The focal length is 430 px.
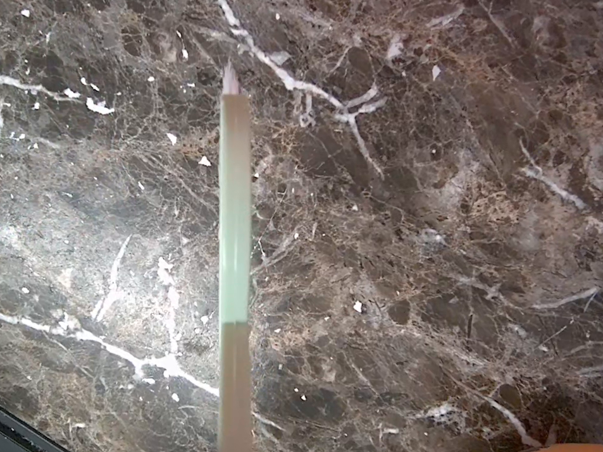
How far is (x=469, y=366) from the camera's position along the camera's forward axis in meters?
0.333

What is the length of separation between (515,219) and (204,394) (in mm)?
255

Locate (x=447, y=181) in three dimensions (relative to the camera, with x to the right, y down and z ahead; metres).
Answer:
(0.096, -0.028, 0.315)

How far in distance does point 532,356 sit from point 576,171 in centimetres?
12.3

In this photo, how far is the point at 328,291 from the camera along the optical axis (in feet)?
1.049

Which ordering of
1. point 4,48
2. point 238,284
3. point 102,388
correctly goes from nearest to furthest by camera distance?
point 238,284, point 4,48, point 102,388

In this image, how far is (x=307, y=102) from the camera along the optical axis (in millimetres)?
302

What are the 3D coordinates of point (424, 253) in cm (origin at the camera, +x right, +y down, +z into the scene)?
(8.3, 2.0, 32.0)

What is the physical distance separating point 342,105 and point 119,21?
0.165 metres

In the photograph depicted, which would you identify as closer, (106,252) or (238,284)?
(238,284)

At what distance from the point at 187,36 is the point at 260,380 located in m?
0.242

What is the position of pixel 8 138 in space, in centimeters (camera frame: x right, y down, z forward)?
(-22.1, -6.2, 29.1)

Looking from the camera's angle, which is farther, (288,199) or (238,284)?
(288,199)

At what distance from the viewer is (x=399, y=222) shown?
0.317 metres

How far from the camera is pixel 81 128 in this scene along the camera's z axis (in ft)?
0.964

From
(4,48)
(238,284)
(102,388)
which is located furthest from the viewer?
(102,388)

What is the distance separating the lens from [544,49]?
30.8 centimetres

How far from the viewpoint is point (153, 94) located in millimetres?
294

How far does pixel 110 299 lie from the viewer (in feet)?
1.021

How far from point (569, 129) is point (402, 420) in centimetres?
22.0

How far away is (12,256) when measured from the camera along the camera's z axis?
30.2 centimetres

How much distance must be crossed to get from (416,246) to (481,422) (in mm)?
135

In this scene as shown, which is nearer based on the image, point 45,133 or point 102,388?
point 45,133
